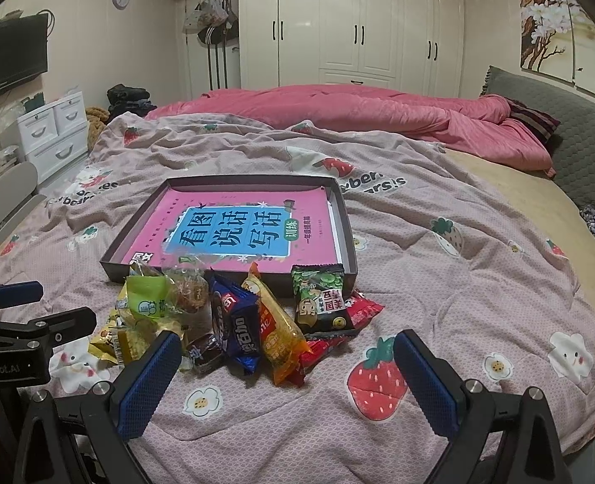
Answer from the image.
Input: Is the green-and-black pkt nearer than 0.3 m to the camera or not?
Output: Yes.
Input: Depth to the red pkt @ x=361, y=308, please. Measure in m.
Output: 0.232 m.
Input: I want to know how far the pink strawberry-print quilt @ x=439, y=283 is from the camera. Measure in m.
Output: 0.262 m.
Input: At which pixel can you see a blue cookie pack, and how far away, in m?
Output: x=238, y=325, 0.181 m
